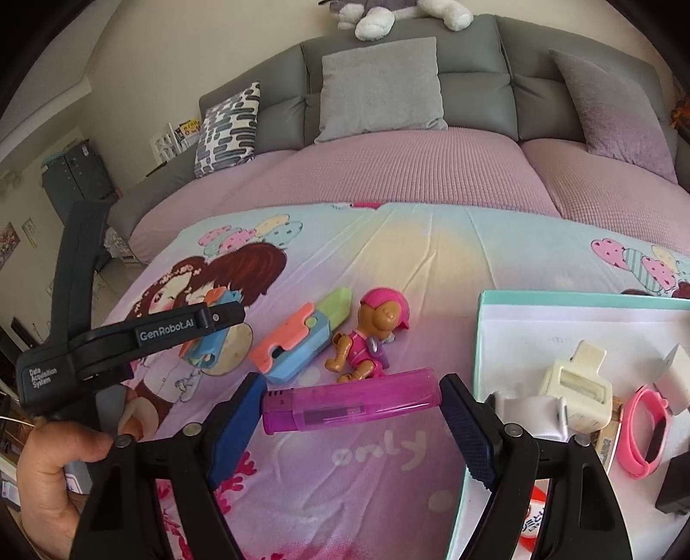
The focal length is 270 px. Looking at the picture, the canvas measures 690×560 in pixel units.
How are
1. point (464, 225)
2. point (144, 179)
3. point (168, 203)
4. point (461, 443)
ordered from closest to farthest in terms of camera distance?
1. point (461, 443)
2. point (464, 225)
3. point (168, 203)
4. point (144, 179)

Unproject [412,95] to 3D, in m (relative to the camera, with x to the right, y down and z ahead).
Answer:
(0.176, -0.589, 0.561)

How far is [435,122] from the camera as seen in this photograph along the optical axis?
582mm

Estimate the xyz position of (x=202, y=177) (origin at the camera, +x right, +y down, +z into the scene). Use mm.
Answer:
(-680, -583, 981)

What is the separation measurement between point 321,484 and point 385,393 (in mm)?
90

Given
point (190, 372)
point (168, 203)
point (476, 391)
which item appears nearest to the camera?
point (476, 391)

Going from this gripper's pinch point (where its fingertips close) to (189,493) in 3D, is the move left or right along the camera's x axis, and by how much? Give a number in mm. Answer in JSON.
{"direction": "left", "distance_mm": 42}

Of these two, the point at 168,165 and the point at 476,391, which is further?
the point at 168,165

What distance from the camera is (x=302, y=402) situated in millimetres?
106

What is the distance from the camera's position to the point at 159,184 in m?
1.036

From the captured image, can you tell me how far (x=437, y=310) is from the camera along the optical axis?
0.209 meters

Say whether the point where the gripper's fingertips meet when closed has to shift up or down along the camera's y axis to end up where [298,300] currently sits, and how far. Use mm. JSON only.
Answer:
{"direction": "up", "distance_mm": 40}

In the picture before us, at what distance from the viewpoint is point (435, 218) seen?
11.66 inches

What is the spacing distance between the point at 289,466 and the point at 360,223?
0.274m

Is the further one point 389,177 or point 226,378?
point 389,177

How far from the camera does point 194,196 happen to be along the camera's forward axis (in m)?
0.790

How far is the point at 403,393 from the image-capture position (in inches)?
4.32

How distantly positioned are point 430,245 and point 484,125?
2.250 feet

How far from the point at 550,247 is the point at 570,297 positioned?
0.335 ft

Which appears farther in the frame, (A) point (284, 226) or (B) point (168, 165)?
(B) point (168, 165)

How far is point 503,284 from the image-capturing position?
205 mm

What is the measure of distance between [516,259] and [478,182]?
21.0 centimetres

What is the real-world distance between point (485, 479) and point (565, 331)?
0.524ft

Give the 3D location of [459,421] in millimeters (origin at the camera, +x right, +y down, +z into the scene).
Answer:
(42, 45, 88)

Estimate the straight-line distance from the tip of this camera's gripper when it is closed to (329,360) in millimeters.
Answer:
53

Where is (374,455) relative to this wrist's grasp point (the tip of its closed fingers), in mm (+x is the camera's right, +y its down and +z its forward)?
(15, 60, 20)

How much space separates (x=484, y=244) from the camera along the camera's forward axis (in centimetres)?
24.3
